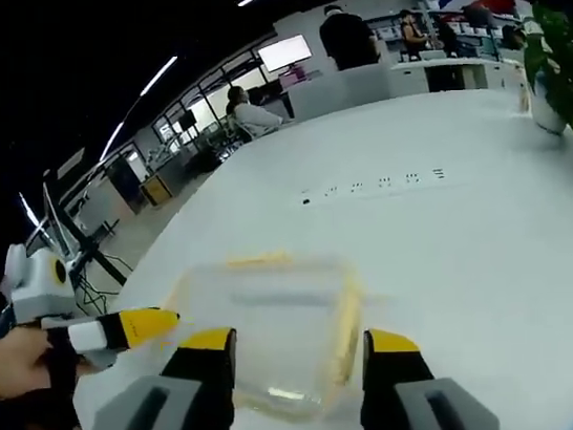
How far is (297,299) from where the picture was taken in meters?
0.21

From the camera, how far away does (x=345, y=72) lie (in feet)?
2.32

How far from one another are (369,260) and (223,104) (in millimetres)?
5863

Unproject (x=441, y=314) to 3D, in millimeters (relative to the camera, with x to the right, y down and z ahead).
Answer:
(120, 77, 128)

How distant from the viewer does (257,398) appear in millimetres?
137

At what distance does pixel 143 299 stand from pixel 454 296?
48.5 centimetres

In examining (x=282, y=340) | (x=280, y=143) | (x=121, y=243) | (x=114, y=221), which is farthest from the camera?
(x=114, y=221)

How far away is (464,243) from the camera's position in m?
0.16

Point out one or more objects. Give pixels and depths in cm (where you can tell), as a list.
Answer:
- container (263,318): 20.6 cm
- plant (563,71)

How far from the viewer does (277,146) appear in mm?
719

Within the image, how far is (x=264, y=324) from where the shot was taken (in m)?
0.20

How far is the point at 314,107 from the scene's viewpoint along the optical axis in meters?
0.82

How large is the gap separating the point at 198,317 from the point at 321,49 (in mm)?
4642

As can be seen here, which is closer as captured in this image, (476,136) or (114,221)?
(476,136)

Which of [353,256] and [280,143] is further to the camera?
[280,143]

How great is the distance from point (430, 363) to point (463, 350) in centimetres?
2.7

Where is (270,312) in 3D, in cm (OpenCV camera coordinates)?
(-1.7, 9.9, 21.0)

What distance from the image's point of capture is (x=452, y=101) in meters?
0.46
